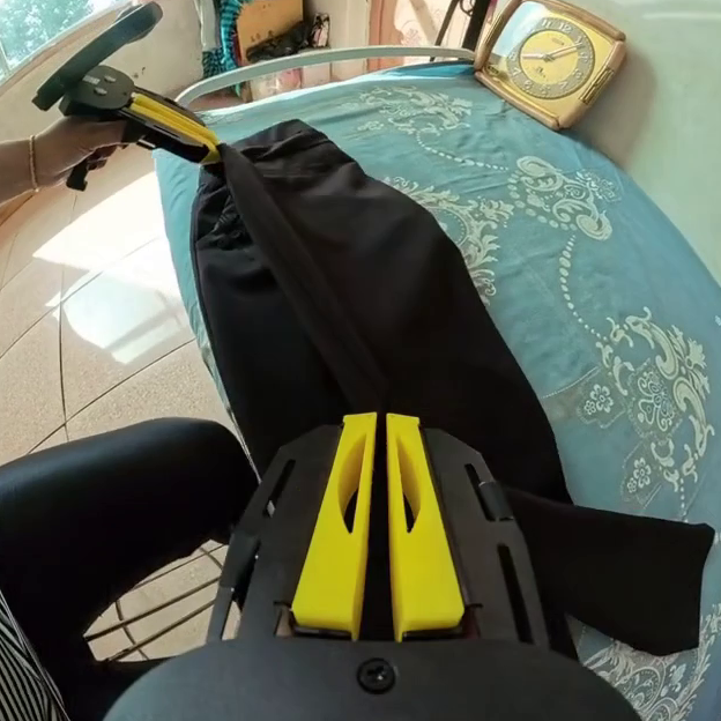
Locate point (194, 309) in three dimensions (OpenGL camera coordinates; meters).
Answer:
(-0.259, 0.088, -0.477)

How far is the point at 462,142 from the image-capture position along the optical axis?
0.679 meters

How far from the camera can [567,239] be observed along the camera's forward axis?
545 millimetres

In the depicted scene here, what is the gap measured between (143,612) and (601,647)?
1.324m

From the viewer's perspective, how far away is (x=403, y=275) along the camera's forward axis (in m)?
0.453

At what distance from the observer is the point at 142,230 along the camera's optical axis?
4.983ft

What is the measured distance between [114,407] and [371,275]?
1.229m

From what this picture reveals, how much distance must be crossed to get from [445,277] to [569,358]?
0.732 ft

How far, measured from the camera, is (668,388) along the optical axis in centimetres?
41.4

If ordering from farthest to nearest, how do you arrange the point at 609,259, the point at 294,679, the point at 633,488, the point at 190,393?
the point at 190,393
the point at 609,259
the point at 633,488
the point at 294,679

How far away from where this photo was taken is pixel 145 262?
4.621 ft

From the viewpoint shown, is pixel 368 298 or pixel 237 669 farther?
pixel 368 298

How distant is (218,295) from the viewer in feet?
1.449

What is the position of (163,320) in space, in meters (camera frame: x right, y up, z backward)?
(-0.837, 0.200, -1.257)

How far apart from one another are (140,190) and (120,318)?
1.057 m

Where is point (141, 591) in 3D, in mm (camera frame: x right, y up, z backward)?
(-797, -755, -790)

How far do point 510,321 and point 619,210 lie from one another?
1.790 ft

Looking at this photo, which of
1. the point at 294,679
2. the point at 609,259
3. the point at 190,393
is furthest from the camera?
the point at 190,393

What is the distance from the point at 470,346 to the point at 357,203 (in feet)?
0.990

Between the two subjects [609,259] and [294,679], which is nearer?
[294,679]

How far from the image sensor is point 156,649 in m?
0.705

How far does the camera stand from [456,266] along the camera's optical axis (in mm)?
477

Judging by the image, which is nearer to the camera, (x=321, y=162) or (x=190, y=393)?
(x=321, y=162)
